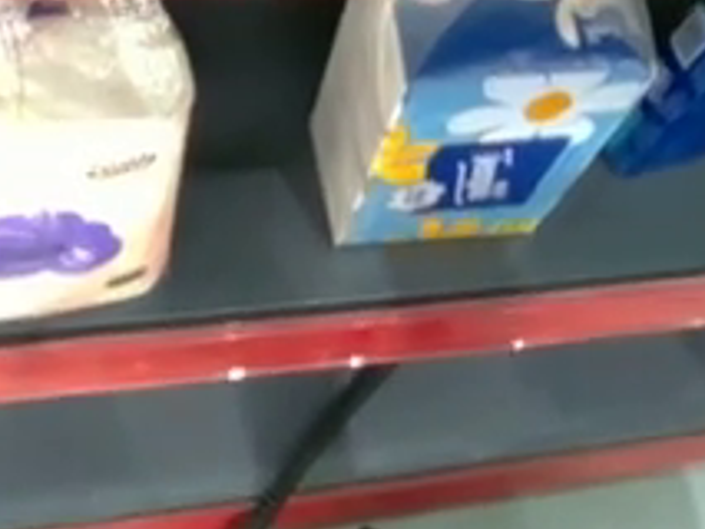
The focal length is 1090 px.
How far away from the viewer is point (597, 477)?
1.182 m

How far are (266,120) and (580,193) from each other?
0.219 m

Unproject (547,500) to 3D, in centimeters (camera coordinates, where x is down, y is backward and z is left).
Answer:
(24.8, -119.8, -20.3)

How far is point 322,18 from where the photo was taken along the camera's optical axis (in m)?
0.742

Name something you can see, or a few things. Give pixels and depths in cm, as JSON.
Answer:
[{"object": "blue tissue box", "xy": [488, 117], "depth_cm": 55.9}, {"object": "toilet-roll pack", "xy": [41, 150], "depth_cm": 48.8}]

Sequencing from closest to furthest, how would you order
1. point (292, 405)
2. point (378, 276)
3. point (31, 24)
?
point (31, 24)
point (378, 276)
point (292, 405)

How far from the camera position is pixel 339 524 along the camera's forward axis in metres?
1.122

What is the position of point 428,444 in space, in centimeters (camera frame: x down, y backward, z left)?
(17.2, -107.9, -7.0)

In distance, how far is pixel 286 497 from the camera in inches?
40.69

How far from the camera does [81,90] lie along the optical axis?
1.594ft

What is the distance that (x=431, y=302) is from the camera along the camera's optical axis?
696 millimetres

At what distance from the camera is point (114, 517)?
39.24 inches

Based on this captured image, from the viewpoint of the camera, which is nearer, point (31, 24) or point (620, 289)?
point (31, 24)

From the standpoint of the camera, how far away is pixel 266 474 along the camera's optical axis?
1036 millimetres

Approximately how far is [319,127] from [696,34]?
9.17 inches

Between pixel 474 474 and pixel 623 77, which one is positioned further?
pixel 474 474

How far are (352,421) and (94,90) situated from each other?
636mm

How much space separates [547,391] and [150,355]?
56.5 cm
